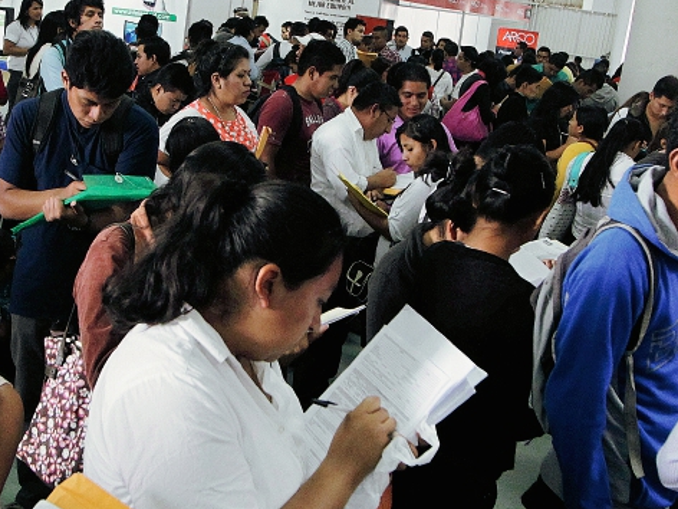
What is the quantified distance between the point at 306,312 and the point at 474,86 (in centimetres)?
531

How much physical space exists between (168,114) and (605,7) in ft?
72.3

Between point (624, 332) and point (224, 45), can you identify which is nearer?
point (624, 332)

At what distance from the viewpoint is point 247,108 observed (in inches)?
244

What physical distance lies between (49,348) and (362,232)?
2032mm

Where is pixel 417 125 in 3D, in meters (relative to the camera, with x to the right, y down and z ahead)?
(0.35, -0.59, 4.21)

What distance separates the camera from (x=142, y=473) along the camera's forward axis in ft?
3.61

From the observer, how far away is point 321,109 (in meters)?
4.60

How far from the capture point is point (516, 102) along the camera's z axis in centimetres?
633

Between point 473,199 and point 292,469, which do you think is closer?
point 292,469

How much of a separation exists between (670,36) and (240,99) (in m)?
6.87

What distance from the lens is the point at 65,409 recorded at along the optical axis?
1.82 metres

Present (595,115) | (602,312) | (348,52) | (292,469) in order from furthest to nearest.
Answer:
1. (348,52)
2. (595,115)
3. (602,312)
4. (292,469)

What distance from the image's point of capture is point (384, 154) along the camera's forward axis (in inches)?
170

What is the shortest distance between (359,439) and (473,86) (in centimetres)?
536

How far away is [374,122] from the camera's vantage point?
4.03 metres

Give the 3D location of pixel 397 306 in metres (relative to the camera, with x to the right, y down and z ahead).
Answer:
(0.13, 0.12, 2.15)

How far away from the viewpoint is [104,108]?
289 cm

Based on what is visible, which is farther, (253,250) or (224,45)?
(224,45)

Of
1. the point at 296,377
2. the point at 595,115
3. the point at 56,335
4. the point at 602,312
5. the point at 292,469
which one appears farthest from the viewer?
the point at 595,115

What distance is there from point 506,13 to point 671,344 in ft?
65.2

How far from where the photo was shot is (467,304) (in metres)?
1.98

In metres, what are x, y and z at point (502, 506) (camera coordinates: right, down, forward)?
(0.63, 0.99, 3.67)
